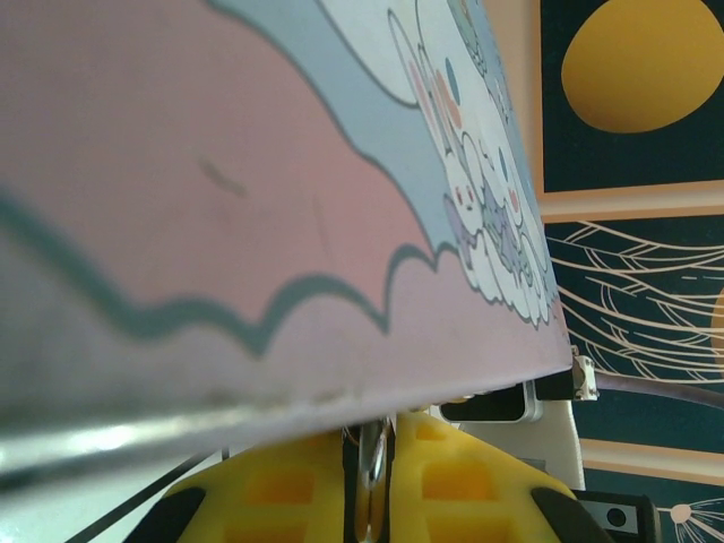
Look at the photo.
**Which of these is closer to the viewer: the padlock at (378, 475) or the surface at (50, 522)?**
The padlock at (378, 475)

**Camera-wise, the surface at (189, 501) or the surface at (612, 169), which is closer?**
The surface at (189, 501)

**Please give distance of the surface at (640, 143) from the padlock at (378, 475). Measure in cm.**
64.1 cm

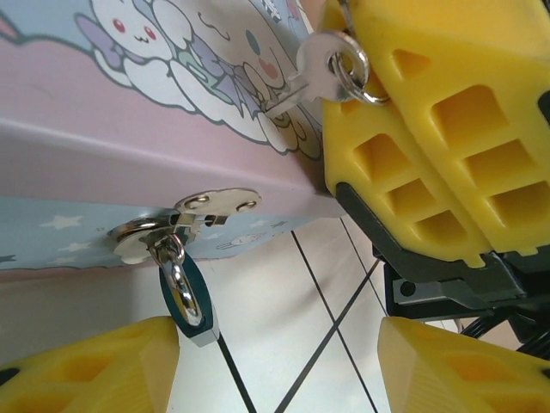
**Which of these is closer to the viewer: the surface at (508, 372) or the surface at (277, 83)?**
The surface at (508, 372)

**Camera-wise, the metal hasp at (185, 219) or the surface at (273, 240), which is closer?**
The metal hasp at (185, 219)

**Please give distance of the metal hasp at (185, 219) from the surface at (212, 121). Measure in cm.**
2.5 cm

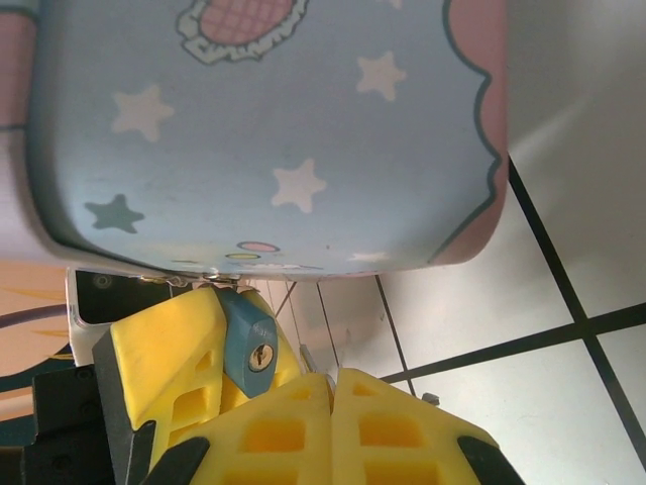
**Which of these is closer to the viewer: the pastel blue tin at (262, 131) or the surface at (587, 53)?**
The pastel blue tin at (262, 131)

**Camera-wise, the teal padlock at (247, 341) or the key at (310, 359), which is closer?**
The teal padlock

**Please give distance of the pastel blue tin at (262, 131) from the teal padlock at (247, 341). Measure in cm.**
6.8 cm

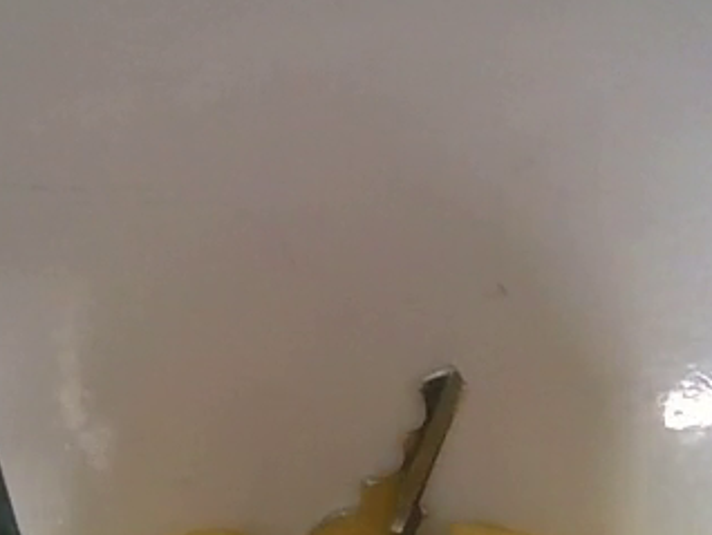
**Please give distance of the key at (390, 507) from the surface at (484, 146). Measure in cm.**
3.8 cm

